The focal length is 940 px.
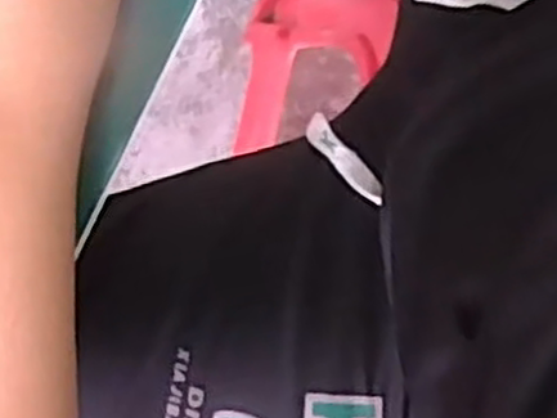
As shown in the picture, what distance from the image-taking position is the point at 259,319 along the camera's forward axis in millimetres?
461

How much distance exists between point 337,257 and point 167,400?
0.348 feet

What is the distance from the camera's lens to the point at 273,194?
49.5 centimetres

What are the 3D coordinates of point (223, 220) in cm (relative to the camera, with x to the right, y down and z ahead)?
(-2.9, 0.6, 49.1)

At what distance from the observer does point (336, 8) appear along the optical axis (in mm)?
872

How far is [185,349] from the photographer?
455 mm

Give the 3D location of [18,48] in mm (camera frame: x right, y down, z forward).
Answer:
(-66, -41, 231)

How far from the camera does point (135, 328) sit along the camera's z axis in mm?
458

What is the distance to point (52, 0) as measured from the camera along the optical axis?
233 millimetres

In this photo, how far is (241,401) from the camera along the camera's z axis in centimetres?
45.0

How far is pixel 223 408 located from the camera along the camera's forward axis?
45.1 centimetres

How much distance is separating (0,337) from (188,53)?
0.805 metres

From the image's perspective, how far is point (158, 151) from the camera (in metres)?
1.021

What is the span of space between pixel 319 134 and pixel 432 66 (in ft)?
0.245

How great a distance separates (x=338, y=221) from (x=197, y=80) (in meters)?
0.571

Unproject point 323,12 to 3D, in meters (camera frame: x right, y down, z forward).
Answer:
(0.041, -0.184, 0.889)
